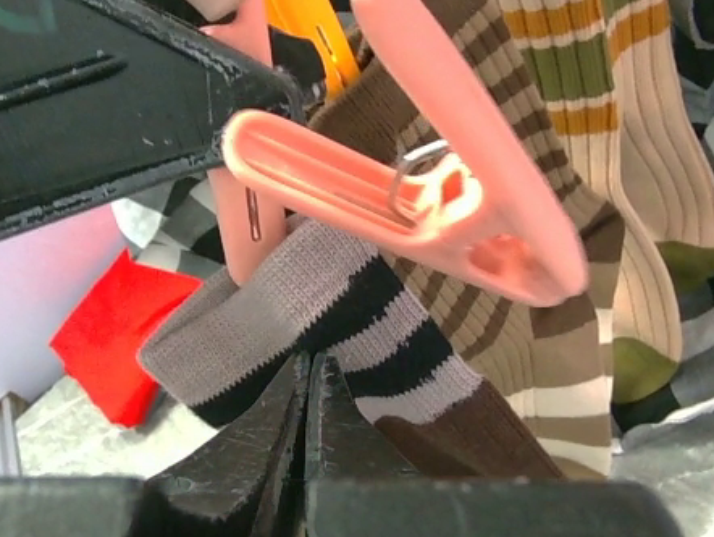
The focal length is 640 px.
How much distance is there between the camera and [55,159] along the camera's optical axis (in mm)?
126

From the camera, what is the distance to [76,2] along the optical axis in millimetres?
113

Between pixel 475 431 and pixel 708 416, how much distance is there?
0.956 ft

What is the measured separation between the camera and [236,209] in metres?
0.137

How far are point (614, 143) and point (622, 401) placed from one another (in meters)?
0.164

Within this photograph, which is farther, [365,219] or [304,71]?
[304,71]

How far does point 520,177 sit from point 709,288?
0.399 metres

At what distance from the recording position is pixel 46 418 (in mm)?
711

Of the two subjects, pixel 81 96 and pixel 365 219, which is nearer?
pixel 365 219

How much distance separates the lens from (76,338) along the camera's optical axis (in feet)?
2.248

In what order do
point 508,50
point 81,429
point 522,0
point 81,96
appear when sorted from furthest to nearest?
point 81,429 → point 522,0 → point 508,50 → point 81,96

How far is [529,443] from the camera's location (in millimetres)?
161

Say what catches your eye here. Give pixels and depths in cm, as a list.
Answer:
- sock [338, 317]: 14.2 cm

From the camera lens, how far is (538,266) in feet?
0.328

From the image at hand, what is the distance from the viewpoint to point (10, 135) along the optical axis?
0.124m

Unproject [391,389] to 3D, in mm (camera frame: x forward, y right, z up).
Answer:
(150, 8, -28)

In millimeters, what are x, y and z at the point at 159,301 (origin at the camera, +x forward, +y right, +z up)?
(641, -202, -34)

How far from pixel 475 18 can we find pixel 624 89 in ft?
0.547
